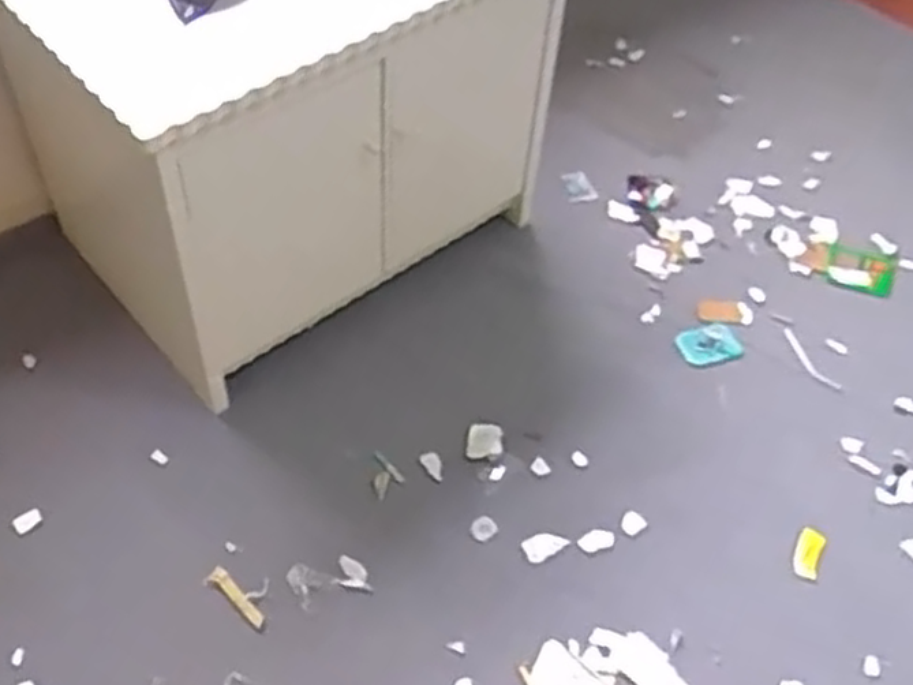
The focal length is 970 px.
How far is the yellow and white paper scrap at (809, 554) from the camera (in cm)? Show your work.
Opposite edges: (814, 528), (801, 579)
True size ~ 8.0 cm
Size in pixels = sqrt((814 - 801)**2 + (579 - 528)**2) = 53 px
Distance from the camera = focal length * true size / size in pixels = 970 * 8.0 / 53 = 146.4 cm
